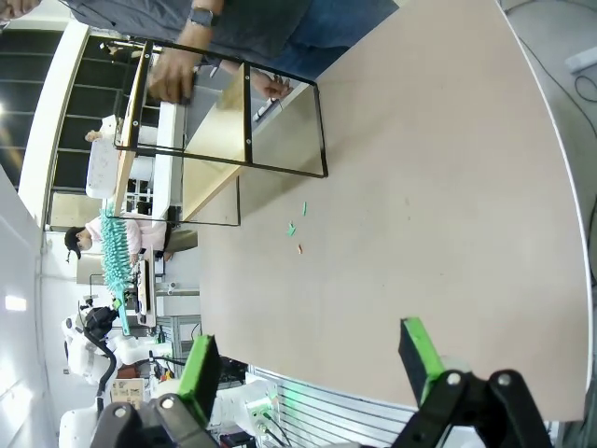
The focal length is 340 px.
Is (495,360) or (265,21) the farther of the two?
(265,21)

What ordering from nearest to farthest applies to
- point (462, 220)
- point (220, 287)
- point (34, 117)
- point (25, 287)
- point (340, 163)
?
point (462, 220) < point (340, 163) < point (220, 287) < point (25, 287) < point (34, 117)

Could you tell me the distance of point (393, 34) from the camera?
0.47 m

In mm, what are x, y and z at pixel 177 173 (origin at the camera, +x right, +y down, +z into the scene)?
(-802, -382, 2102)

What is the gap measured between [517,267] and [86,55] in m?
7.40

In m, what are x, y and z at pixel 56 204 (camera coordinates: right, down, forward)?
(-4.339, -0.466, 4.899)

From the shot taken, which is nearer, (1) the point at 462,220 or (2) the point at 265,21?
(1) the point at 462,220

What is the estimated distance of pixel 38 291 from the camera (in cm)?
450.4

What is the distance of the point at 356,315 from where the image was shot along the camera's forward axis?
52.1cm

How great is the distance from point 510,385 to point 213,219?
3.621ft

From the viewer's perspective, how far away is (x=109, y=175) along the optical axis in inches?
25.87

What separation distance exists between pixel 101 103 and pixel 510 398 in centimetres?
692.8

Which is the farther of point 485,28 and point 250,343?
point 250,343

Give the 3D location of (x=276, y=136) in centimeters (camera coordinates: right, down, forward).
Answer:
(-5.3, -22.2, 77.2)

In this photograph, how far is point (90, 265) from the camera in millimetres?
5211

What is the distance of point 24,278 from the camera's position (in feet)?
12.24

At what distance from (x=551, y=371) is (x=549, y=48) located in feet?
4.21

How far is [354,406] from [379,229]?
45.7cm

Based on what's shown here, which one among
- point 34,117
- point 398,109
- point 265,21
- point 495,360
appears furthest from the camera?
point 34,117

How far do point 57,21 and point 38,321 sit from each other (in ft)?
18.74

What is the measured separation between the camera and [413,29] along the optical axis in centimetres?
43.0

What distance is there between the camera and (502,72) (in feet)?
1.04

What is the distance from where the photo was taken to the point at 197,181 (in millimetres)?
730
